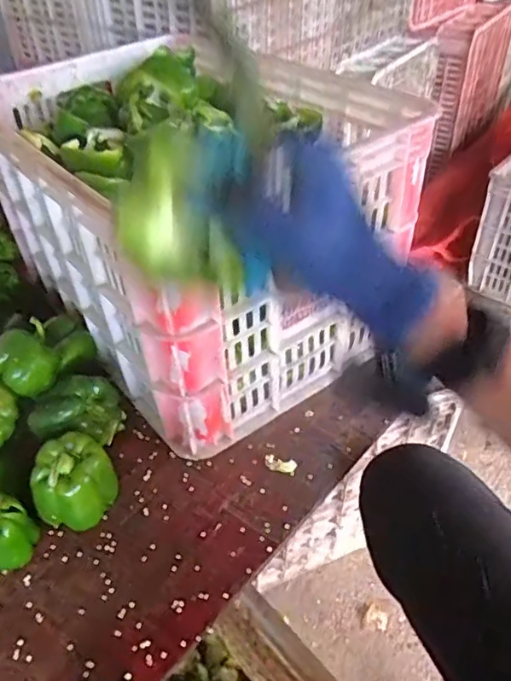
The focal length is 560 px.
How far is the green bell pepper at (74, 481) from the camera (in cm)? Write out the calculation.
Edges: (73, 431), (73, 531)
Real size ≈ 10.1 cm
Apparent size = 531 − 431 = 100 px
Distance from the camera = focal length × real size / apparent size = 560 × 10.1 / 100 = 56.6 cm
